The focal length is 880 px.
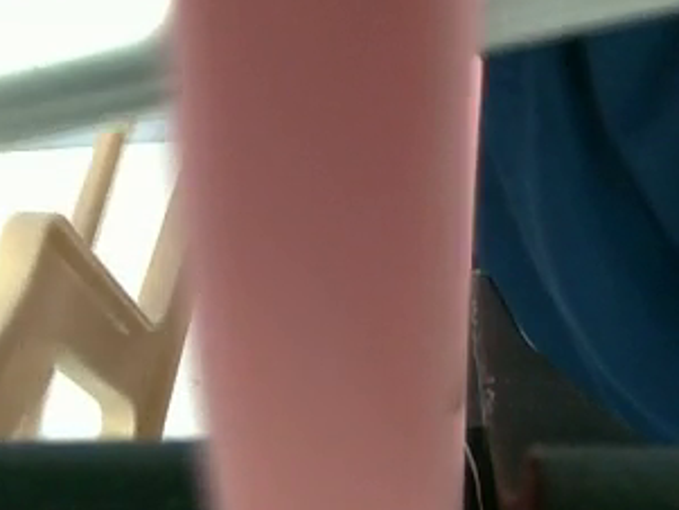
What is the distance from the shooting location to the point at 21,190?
2.275 ft

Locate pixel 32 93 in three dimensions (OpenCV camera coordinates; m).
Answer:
(-0.030, -0.016, 0.091)

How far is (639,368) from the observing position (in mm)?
316

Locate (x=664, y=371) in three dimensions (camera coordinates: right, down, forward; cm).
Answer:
(11.8, 4.3, 31.3)

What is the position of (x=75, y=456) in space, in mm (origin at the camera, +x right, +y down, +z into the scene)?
(-10, 8, 37)

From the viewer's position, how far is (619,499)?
3.3cm

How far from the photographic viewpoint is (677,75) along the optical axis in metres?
0.270

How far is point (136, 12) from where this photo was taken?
0.287 feet

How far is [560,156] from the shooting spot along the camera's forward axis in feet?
0.988

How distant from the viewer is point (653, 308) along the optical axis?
1.011 ft

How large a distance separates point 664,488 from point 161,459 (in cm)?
1.9

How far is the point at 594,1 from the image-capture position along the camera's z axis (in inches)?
3.31

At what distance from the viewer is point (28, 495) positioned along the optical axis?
36 millimetres
